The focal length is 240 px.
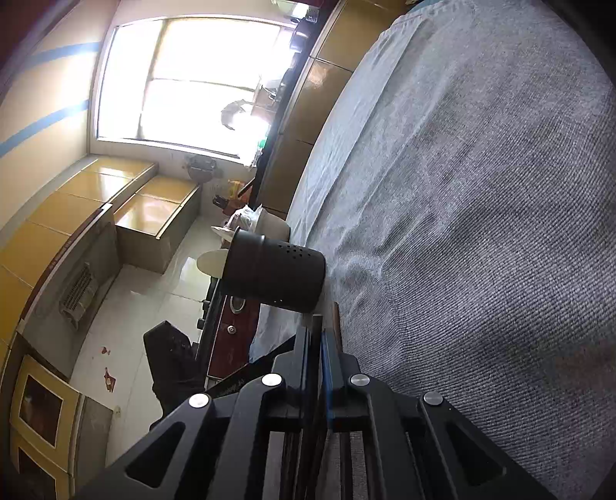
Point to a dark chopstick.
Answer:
(317,327)

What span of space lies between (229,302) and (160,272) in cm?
93.1

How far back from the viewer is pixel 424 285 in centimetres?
9.9

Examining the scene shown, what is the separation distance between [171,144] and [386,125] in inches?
78.98

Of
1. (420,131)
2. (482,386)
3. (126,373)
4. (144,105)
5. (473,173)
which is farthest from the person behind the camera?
(144,105)

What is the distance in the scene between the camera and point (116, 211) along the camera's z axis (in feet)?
3.697

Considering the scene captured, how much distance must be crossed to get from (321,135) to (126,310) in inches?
54.91

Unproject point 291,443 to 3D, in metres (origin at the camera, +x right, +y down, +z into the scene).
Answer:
(-0.020, 0.167, 0.185)

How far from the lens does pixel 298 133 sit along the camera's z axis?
98.7 centimetres

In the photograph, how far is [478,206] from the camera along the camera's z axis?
7.4 cm

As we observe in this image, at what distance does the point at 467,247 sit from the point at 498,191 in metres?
0.026

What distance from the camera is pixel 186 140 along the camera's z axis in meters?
1.492

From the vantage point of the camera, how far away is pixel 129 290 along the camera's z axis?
1175mm

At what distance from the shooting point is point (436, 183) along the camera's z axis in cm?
10.3

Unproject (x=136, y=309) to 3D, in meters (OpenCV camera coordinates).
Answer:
(-1.053, 0.229, 1.128)

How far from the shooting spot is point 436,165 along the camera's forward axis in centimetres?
10.4

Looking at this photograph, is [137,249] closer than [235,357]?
No

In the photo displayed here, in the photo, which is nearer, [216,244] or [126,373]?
[126,373]
